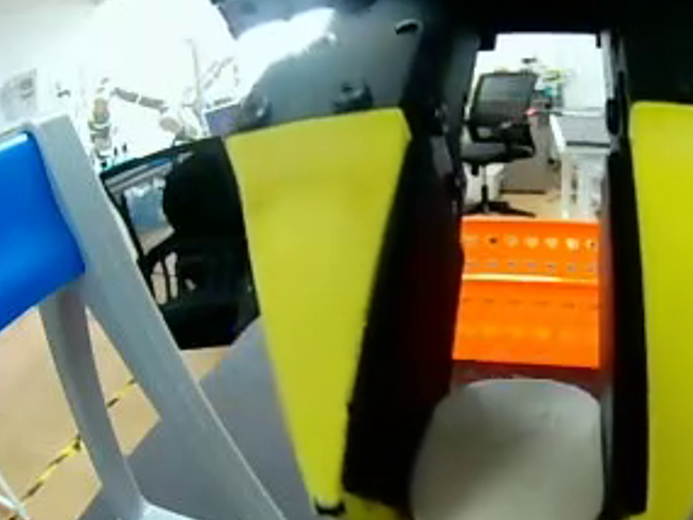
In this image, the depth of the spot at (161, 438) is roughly 42 cm.
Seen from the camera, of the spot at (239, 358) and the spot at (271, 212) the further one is the spot at (239, 358).
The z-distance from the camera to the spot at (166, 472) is 38 cm.
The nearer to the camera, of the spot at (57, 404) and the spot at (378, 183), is the spot at (378, 183).
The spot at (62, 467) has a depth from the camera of 167 cm.
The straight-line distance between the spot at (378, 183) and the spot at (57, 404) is 256 cm.
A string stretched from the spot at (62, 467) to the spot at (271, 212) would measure 207 cm.
